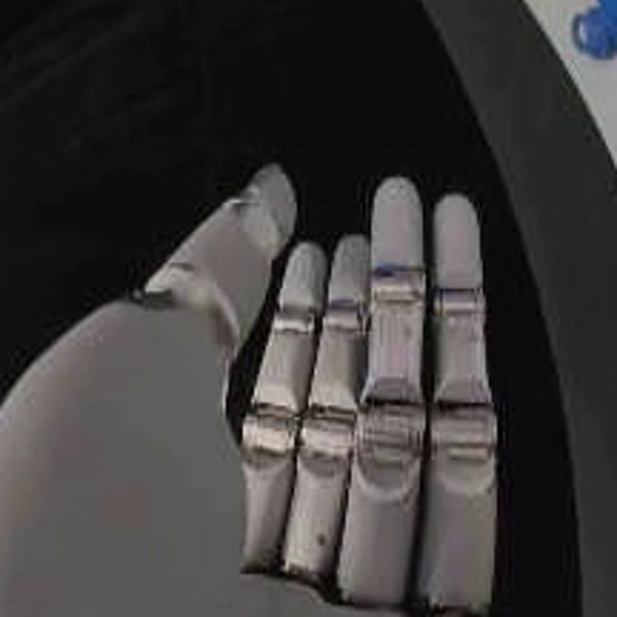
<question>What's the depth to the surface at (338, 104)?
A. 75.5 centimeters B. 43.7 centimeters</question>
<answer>A</answer>
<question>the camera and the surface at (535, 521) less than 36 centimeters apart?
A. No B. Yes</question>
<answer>A</answer>
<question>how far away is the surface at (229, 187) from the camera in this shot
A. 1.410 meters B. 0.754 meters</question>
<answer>B</answer>
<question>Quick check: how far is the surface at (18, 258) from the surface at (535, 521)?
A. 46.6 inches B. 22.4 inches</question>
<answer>A</answer>
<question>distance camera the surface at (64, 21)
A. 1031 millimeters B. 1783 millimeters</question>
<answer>A</answer>
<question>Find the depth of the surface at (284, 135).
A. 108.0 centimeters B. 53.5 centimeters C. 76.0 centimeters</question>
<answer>C</answer>
